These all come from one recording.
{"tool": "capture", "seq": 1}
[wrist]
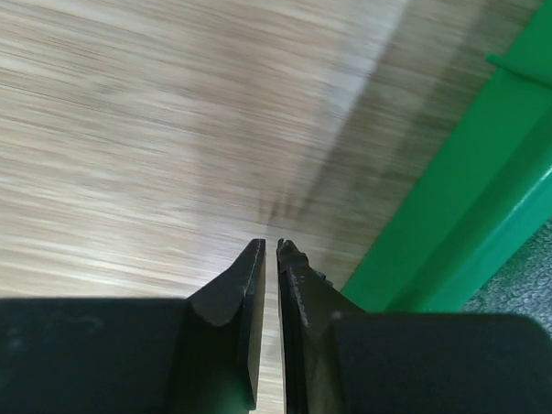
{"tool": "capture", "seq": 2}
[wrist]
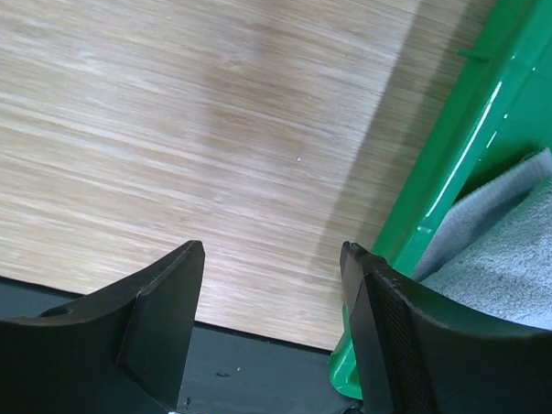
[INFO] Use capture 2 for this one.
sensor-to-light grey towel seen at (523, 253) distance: 19 cm
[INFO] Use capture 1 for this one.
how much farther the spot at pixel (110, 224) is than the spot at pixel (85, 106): 3 cm
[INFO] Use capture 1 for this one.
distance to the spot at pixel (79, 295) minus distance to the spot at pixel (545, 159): 9 cm
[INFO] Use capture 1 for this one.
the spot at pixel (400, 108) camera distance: 13 cm
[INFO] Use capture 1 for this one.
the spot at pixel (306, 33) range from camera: 12 cm
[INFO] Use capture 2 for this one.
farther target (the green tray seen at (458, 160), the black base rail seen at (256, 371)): The black base rail
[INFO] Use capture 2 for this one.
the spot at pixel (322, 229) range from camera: 24 cm
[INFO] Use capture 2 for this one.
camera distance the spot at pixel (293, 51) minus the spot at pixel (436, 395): 12 cm
